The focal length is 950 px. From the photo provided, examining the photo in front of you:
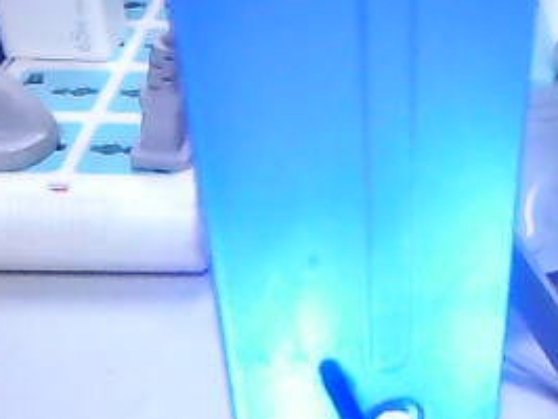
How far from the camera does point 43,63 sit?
41.1 centimetres

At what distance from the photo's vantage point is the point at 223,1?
9.9 centimetres

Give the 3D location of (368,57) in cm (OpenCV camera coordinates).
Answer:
(1.0, -1.7, 10.7)

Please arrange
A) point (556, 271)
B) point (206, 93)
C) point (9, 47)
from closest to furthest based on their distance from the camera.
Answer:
point (206, 93) < point (556, 271) < point (9, 47)

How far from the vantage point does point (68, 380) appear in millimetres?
303

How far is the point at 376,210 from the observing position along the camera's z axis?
0.390ft

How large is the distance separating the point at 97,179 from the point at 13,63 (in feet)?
0.350

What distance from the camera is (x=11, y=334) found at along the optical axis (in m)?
0.323

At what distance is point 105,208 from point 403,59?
0.230 m

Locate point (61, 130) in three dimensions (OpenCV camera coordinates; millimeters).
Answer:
(-77, -28, 361)

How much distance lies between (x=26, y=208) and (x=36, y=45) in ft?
0.352

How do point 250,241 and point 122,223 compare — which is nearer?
point 250,241

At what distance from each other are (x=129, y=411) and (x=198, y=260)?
0.202ft

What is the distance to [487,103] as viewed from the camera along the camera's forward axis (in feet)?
0.372

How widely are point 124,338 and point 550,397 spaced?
137 mm

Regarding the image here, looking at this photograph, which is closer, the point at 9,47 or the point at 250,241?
the point at 250,241

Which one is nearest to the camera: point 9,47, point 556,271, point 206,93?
point 206,93

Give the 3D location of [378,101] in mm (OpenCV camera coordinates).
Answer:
(11, -13, 110)

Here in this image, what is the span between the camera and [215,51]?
0.102m

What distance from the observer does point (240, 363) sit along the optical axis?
0.416 ft

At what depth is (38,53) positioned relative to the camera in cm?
41.4
